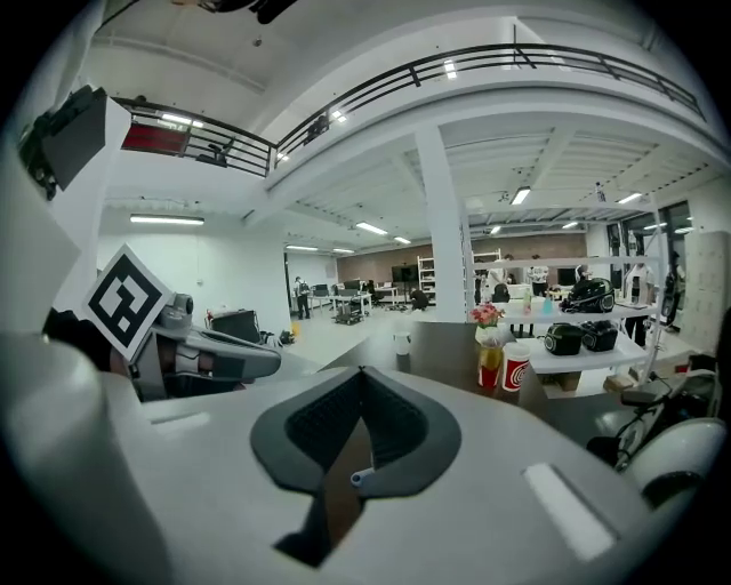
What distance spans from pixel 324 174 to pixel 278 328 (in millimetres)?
3395

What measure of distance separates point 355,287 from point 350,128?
4.25 meters

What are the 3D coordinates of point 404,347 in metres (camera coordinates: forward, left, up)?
(0.714, -0.176, -0.257)

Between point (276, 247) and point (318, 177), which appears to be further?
point (276, 247)

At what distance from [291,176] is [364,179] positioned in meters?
1.05

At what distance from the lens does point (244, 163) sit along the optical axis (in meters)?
2.27

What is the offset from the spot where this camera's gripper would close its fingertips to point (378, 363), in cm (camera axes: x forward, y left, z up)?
(56.8, -6.6, -25.7)

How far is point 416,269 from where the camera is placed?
18.433ft

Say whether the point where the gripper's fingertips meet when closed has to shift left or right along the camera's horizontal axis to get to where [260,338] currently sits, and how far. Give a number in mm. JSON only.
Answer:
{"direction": "left", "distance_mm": 1953}

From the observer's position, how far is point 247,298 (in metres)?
3.14

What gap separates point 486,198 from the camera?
8.640ft

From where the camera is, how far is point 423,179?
240.5cm

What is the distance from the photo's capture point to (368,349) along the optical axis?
83.2 cm

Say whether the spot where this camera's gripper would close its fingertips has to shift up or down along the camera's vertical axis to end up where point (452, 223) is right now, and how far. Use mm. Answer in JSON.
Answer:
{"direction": "up", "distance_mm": 515}

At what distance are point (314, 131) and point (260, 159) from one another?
122.0 centimetres

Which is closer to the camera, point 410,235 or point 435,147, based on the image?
point 435,147

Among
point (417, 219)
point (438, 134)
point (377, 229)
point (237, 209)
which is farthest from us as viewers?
point (417, 219)

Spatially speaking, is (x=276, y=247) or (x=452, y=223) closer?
(x=452, y=223)

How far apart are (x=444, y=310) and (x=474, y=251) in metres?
4.78

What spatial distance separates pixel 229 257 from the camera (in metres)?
2.83

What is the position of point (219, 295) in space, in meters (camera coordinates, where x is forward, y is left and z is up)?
(2.666, 2.692, -0.126)

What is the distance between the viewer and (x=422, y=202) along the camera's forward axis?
110.97 inches

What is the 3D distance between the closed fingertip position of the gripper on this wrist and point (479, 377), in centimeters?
54.6

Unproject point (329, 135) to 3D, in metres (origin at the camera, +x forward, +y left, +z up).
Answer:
(1.466, 0.370, 1.640)

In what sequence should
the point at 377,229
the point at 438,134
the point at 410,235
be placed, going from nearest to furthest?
the point at 438,134
the point at 377,229
the point at 410,235

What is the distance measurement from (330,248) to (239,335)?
11.713 ft

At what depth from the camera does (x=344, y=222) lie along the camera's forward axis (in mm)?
3985
